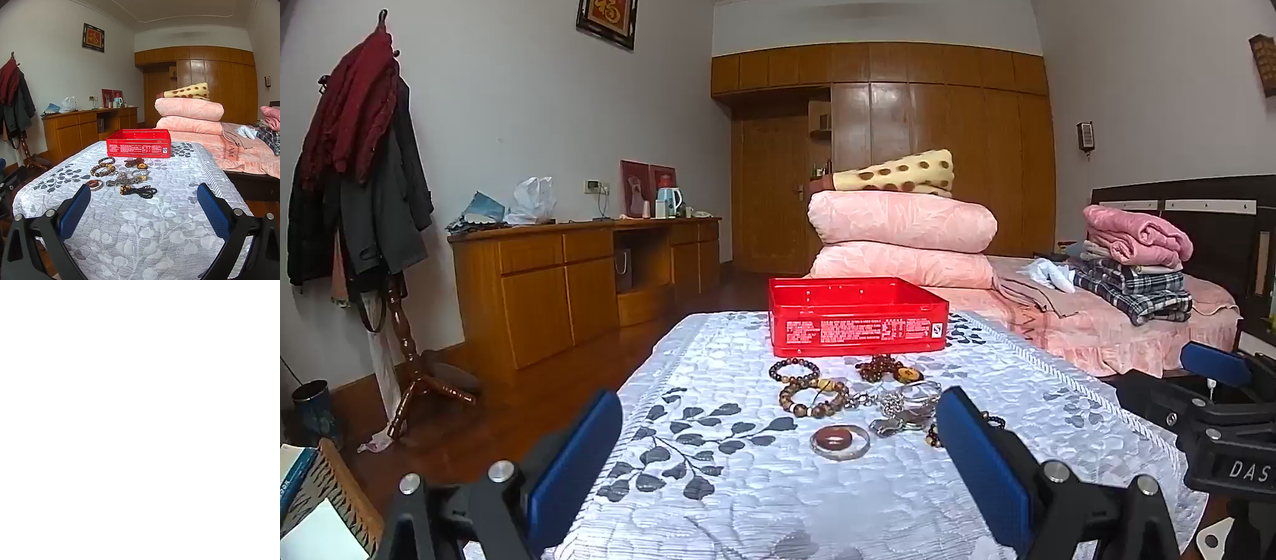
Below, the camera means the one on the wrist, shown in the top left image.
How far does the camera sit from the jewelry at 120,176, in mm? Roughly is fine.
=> 353
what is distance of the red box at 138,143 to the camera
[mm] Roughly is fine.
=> 482
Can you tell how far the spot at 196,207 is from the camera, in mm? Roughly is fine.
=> 218
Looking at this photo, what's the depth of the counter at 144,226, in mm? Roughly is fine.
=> 184
